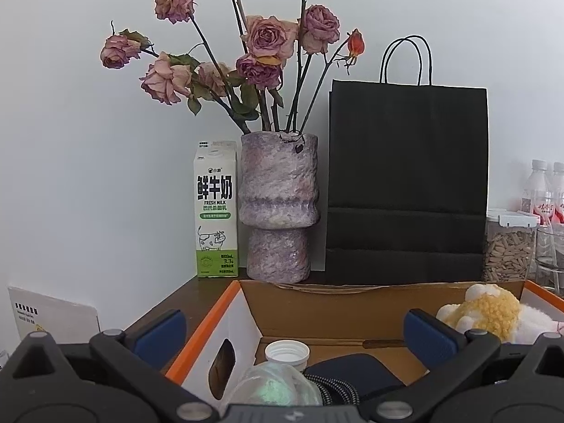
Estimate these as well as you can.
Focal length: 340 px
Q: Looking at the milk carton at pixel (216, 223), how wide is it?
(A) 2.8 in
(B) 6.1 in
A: A
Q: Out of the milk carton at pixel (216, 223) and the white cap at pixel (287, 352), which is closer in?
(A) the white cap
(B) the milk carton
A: A
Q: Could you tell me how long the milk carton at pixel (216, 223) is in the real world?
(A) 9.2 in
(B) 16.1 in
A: A
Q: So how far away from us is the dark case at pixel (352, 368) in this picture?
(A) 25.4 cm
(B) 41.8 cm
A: A
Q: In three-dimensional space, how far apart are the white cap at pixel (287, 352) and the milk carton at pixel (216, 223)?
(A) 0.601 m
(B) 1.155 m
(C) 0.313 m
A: C
